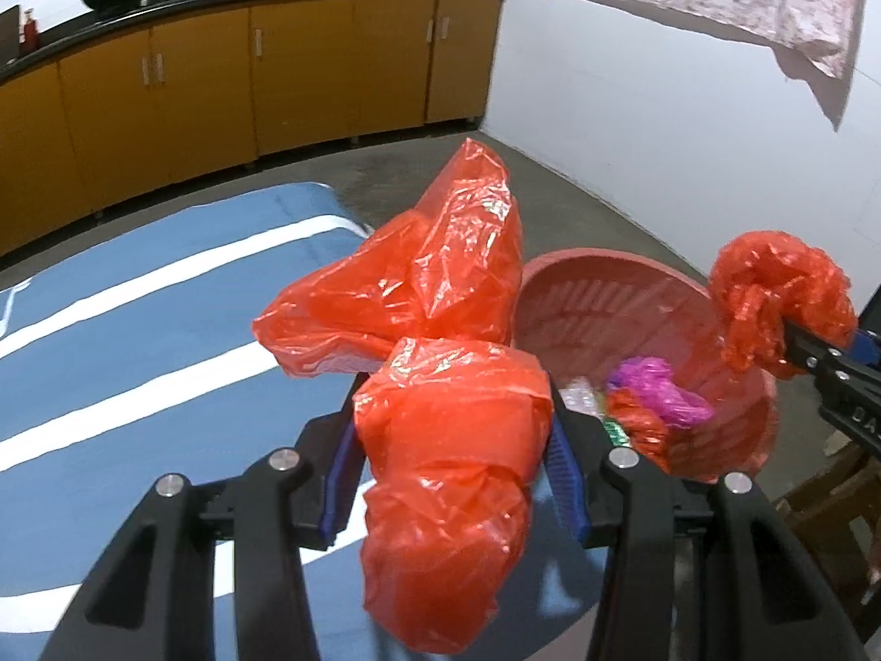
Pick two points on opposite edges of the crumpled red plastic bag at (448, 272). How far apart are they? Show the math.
True size ≈ 6.9 cm
Opposite edges: (327, 372), (518, 216)
Size in pixels = √((518 - 327)² + (372 - 216)²) = 247 px
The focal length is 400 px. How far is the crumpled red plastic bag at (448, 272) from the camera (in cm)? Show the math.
Distance = focal length × true size / size in pixels = 400 × 6.9 / 247 = 11.2 cm
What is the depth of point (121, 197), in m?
1.10
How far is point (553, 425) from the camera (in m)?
0.09
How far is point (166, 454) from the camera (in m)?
0.18
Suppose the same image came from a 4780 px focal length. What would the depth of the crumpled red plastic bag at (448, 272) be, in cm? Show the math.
Distance = focal length × true size / size in pixels = 4780 × 6.9 / 247 = 133.5 cm
